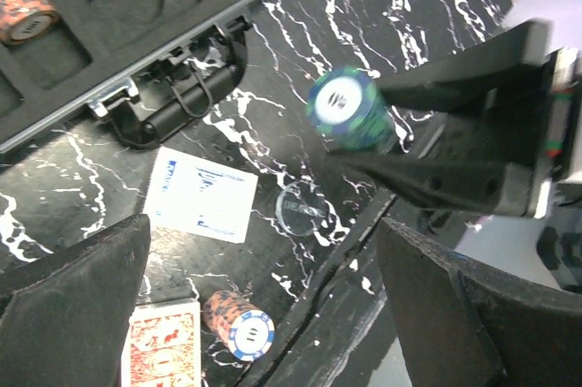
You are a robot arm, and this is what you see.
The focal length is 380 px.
- forward reach from the gripper tips to the case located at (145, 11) (millimetres): 213
- lateral correction for the case (millimetres): left by 94
